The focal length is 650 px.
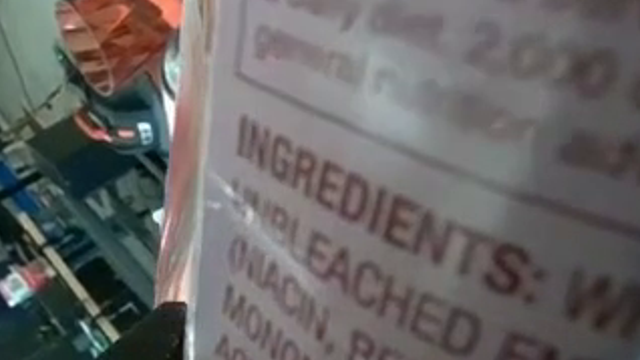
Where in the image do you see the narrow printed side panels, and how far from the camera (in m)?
(419, 296), 0.054 m

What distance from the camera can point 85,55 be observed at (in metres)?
0.589

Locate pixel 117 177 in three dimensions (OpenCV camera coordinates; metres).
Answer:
(-1.362, -0.016, 4.251)

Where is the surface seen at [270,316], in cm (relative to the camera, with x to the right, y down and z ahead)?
(-0.5, 1.3, 6.4)

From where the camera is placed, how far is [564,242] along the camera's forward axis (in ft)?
0.161

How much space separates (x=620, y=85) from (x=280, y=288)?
1.29 inches

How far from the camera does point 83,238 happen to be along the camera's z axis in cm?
457.7

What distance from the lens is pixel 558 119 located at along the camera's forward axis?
49mm

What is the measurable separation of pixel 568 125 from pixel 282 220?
2.6 cm

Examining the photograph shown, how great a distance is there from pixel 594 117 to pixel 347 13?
0.020 metres

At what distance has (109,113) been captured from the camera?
233.5 cm

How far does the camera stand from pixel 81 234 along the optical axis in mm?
4584

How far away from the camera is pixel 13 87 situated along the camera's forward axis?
5.321m

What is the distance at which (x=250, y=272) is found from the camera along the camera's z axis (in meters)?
0.065
